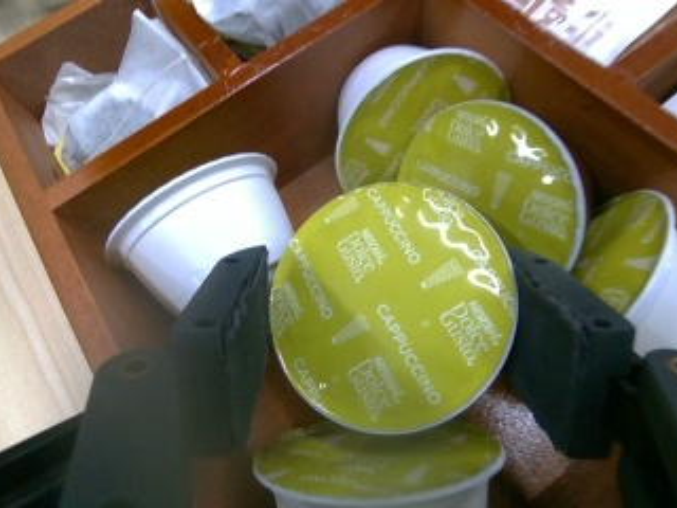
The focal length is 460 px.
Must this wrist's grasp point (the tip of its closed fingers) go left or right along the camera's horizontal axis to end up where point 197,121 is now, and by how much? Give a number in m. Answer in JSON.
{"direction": "left", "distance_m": 0.046}

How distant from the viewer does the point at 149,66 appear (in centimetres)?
14.1

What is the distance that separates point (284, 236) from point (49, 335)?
3.85 inches

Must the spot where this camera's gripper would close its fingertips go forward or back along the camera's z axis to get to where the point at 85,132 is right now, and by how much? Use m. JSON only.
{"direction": "forward", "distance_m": 0.032}

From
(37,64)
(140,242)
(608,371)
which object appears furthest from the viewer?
(37,64)

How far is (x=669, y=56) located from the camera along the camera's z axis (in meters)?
0.11

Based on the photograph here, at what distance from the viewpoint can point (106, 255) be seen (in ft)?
0.39

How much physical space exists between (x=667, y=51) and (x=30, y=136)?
0.567 feet

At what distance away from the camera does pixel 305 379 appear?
8.8cm

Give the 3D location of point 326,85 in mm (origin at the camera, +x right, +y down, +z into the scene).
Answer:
(-3, -51, 138)

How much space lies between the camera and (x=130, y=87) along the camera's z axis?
0.15 metres

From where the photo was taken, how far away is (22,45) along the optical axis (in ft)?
0.46

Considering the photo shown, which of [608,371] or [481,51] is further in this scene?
[481,51]

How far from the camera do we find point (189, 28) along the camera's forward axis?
5.22 inches

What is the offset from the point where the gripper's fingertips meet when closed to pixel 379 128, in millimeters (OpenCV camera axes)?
(2, -40, 12)

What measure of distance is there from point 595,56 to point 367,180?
7.3cm

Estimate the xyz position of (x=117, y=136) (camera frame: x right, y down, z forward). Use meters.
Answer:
(-0.066, -0.035, 0.137)

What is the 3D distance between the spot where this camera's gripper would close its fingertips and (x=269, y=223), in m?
0.03

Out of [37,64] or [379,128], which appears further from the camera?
[37,64]

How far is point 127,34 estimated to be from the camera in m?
0.15

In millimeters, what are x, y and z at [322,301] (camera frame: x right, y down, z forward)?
(-3, 9, 89)

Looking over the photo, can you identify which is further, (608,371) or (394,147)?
(394,147)

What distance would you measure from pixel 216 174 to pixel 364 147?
0.04m

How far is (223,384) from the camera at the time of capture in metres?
0.07

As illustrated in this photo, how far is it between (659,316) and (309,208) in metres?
0.11

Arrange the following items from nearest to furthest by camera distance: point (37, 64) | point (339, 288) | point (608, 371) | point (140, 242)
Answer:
point (608, 371) < point (339, 288) < point (140, 242) < point (37, 64)
